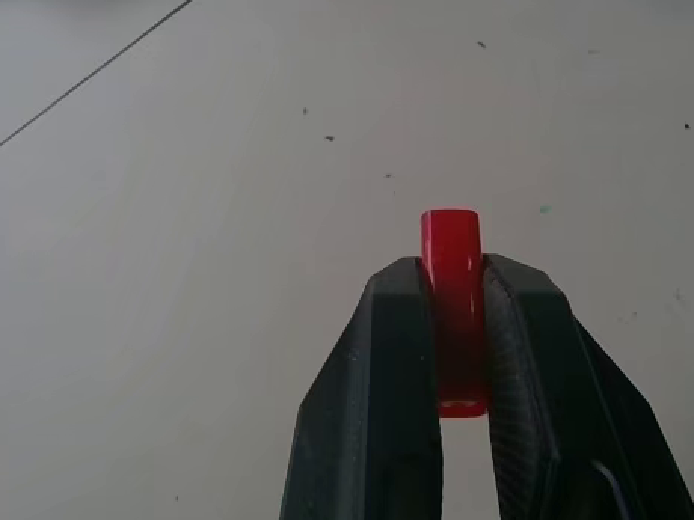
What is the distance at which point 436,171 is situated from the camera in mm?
182

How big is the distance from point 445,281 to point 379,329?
0.074ft

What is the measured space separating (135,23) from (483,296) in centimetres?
23.7

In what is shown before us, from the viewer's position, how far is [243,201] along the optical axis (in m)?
0.18

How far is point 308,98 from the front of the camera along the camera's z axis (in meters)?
0.21

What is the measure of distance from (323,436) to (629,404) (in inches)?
1.33

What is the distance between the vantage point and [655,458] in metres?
0.06

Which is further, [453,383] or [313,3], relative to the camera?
[313,3]

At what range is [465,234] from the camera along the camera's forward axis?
0.317 ft

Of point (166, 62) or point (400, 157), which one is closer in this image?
point (400, 157)

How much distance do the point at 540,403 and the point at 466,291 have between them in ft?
0.09

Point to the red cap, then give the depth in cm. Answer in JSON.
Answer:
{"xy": [451, 291], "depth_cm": 9.0}

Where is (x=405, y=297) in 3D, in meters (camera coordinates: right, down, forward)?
(0.008, 0.005, 0.077)

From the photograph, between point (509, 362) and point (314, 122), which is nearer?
point (509, 362)

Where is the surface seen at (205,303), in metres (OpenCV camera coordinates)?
(-0.036, 0.011, 0.159)

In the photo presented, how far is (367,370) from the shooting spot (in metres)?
0.07

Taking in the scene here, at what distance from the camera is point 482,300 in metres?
0.09

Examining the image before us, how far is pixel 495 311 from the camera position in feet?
0.27
